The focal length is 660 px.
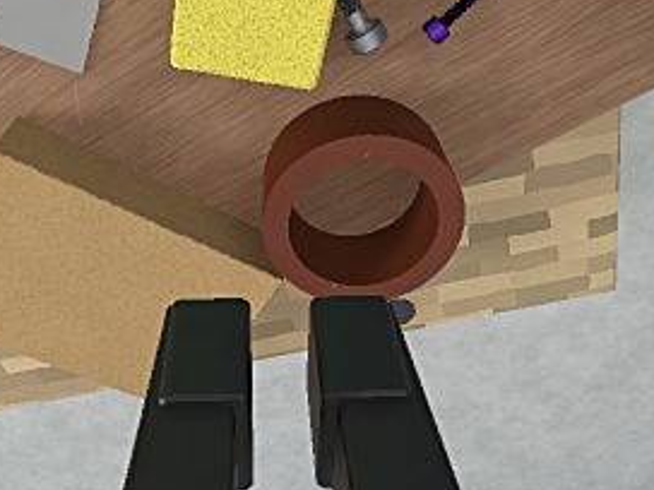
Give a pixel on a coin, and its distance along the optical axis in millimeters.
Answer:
(405,311), 432 millimeters

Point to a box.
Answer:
(90, 258)

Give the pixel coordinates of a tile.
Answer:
(44,10)

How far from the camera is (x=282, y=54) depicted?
286mm

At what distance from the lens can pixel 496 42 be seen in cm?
33.2

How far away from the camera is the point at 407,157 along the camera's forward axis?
1.022 feet

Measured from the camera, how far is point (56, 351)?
37.7cm

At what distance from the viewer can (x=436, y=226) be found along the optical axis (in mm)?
340

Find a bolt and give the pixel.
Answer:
[359, 22]
